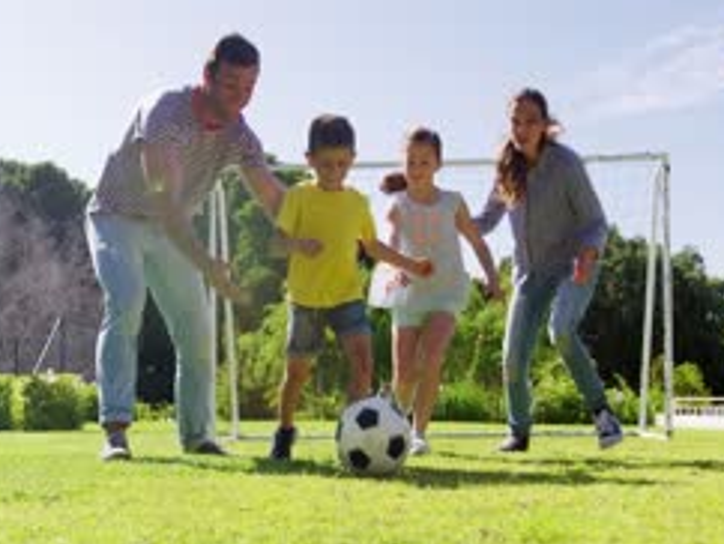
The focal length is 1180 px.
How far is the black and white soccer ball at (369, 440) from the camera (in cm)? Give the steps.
Edges: (374, 395), (374, 476)
Actual span ≈ 33.3 cm
Apparent span = 476 - 395 = 81 px
Depth = focal length · actual span / apparent span = 1180 · 33.3 / 81 = 485.1 cm
